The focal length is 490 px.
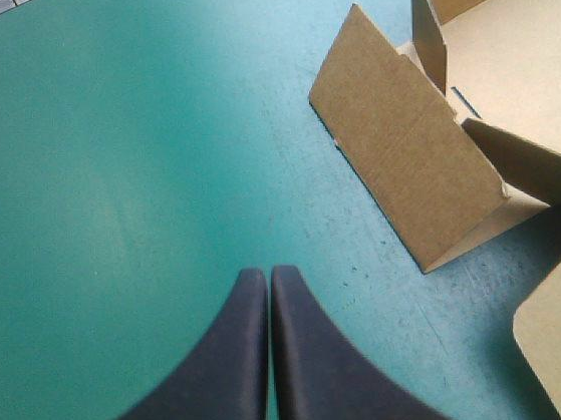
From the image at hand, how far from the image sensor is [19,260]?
17.26 inches

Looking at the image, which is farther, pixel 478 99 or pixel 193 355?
pixel 478 99

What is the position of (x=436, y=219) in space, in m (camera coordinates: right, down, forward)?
(0.105, 0.006, 0.342)

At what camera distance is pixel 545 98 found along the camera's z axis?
39.2 cm

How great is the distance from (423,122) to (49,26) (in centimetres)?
42.9

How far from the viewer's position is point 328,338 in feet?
0.282

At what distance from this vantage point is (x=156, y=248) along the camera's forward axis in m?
0.416

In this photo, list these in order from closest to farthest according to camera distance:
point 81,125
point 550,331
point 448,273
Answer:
point 550,331, point 448,273, point 81,125

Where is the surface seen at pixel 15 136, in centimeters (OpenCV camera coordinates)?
(-26.5, -7.3, 48.7)

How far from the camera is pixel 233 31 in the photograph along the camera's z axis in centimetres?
47.9

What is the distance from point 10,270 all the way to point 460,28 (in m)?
0.445

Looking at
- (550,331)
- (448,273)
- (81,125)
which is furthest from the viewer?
(81,125)

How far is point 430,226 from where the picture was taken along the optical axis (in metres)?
0.349

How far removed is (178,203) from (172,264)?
52 millimetres

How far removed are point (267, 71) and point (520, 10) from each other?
8.70 inches

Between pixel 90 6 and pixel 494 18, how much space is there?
0.410 m

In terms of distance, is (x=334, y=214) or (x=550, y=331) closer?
(x=550, y=331)

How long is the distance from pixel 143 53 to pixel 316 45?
0.178 meters

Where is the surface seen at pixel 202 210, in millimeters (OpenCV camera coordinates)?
(-67, 0, 420)

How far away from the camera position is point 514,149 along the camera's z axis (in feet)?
0.973

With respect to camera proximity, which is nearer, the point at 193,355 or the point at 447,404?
the point at 193,355

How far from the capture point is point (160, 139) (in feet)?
1.482

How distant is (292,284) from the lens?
0.350 feet
